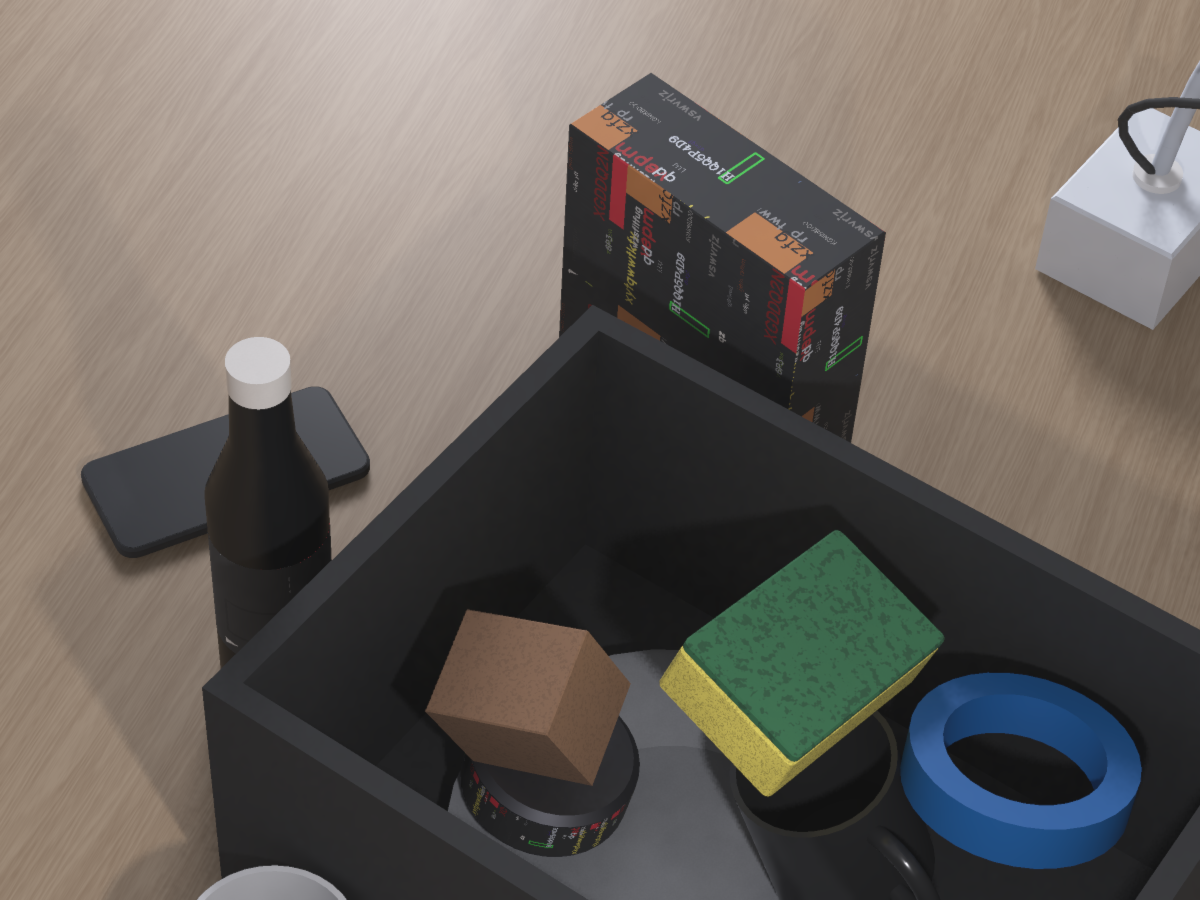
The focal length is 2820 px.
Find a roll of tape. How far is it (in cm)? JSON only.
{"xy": [1000, 817], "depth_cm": 124.7}
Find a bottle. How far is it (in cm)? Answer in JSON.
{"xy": [262, 499], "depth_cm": 133.6}
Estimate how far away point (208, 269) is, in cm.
166.0
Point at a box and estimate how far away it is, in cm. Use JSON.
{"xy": [719, 251], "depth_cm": 142.8}
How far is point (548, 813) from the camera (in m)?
1.35
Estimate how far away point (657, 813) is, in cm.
141.0
